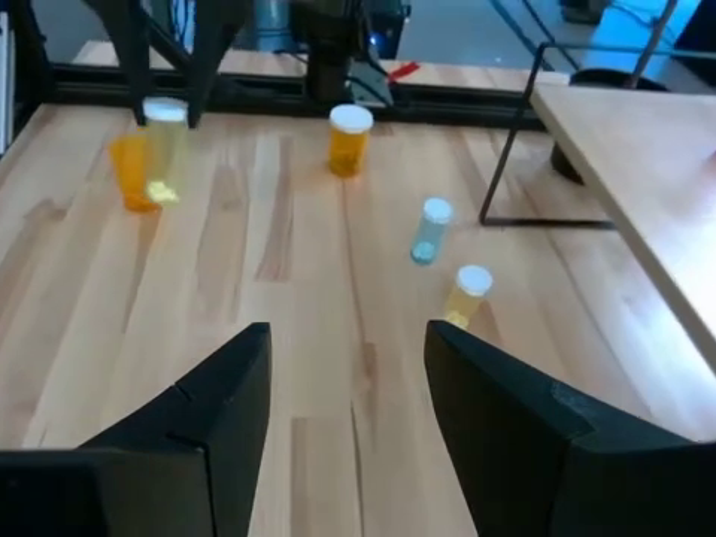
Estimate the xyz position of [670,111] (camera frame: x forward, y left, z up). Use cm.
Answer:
(42.3, -25.7, 13.0)

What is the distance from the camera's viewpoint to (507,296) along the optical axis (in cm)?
45.4

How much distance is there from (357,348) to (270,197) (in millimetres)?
200

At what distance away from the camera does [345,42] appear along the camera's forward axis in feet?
1.882

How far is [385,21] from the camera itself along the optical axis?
1.953 m

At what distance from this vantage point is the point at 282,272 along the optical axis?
43.4 centimetres

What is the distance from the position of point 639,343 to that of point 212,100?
528mm

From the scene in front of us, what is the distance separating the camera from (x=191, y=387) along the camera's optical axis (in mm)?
73

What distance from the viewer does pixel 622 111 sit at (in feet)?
1.352

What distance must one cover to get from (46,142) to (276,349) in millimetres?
380

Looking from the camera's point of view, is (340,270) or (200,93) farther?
(340,270)

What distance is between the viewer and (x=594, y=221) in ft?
1.801

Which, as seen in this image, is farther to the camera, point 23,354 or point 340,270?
point 340,270

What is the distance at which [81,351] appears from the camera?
0.349 m

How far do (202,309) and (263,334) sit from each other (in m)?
0.317

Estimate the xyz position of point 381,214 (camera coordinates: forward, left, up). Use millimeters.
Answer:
(510, -23, 57)

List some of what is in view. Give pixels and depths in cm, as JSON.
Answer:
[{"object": "table", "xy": [285, 299], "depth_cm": 41.4}, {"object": "yellowish bottle", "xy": [469, 296], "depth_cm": 37.6}, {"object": "bluish bottle", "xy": [430, 231], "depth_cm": 44.0}]
